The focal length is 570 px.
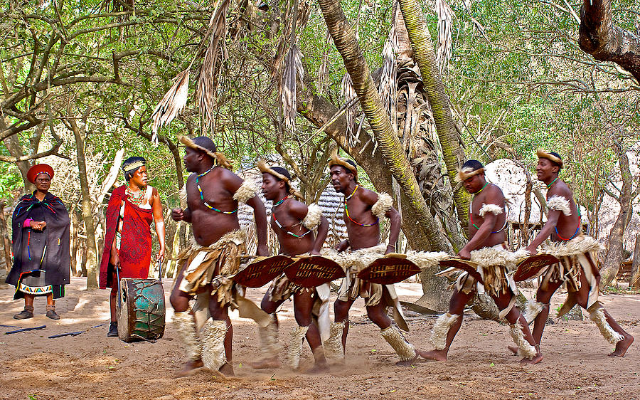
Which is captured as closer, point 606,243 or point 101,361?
point 101,361

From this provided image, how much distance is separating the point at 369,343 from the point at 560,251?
7.42 feet

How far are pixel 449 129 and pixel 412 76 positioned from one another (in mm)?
1119

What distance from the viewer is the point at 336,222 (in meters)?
13.9

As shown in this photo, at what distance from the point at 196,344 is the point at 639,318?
23.4 feet

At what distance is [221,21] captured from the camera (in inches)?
224

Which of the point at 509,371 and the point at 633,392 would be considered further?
the point at 509,371

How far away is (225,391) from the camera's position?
153 inches

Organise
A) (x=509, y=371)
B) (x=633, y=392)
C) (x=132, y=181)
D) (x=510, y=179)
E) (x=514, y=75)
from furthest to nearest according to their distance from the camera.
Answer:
(x=510, y=179) → (x=514, y=75) → (x=132, y=181) → (x=509, y=371) → (x=633, y=392)

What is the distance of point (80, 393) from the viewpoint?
3828 mm

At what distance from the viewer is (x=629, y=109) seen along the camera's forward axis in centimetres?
1072

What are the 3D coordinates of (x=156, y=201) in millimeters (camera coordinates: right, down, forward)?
(-1813, 12, 6328)

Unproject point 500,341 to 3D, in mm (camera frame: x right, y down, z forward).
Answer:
(1962, 1536, 6227)

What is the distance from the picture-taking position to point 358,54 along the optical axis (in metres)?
5.92

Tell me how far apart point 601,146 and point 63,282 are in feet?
33.9

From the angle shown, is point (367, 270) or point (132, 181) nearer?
point (367, 270)

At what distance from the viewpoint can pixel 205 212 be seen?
15.0 ft

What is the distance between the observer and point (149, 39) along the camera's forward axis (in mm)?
7836

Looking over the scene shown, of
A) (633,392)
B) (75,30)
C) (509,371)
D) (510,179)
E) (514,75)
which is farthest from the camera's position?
(510,179)

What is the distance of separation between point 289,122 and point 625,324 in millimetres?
5520

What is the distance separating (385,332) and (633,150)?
10.5 m

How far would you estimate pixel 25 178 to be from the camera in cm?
956

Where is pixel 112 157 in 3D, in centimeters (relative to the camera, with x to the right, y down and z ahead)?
(-714, -145, 1964)
